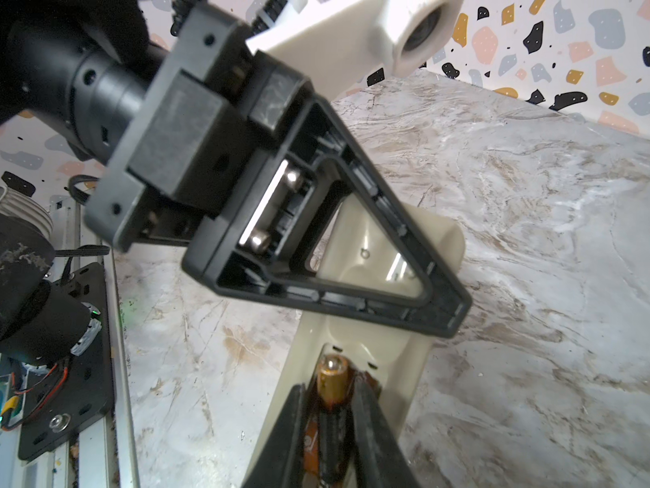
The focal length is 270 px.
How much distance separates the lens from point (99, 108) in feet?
0.327

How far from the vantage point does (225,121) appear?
2.70 inches

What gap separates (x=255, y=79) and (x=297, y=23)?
3.2 centimetres

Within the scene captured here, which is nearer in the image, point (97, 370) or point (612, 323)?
point (612, 323)

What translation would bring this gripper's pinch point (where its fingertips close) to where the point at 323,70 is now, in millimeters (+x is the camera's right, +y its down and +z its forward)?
(-2, -115, 15)

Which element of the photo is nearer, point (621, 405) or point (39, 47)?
point (39, 47)

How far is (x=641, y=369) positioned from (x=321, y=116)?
1.024 ft

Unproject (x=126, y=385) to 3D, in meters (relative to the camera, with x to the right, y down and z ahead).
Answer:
(-0.189, 0.127, 0.267)

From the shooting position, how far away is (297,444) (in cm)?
7.1

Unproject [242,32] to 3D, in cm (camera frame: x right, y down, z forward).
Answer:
(-2.1, -5.0, 7.0)

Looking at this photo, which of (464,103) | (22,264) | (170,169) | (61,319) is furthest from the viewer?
(464,103)

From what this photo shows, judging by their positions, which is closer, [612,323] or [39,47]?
[39,47]

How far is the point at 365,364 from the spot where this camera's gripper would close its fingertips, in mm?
17

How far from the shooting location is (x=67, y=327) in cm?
27.3

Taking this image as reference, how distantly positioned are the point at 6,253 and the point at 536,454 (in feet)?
1.367

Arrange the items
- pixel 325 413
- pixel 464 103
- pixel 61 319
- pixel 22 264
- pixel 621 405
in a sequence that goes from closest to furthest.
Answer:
pixel 325 413
pixel 621 405
pixel 22 264
pixel 61 319
pixel 464 103

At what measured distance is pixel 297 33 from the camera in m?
0.093

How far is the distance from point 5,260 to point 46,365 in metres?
0.116

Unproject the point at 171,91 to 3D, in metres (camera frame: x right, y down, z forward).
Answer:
(-0.038, -0.035, 0.068)

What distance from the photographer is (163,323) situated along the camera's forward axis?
30.5cm

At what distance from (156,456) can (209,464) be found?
4.7 cm

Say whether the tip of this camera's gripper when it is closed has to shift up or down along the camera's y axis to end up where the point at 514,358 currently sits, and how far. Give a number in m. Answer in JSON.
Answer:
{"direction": "down", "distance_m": 0.042}

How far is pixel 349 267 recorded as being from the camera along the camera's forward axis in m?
0.098

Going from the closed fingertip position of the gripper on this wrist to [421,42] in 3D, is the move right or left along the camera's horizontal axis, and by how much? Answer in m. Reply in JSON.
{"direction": "right", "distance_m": 0.039}

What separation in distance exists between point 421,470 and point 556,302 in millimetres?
191

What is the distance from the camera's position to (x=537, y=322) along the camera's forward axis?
24.7cm

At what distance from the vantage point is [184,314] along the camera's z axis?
0.309 metres
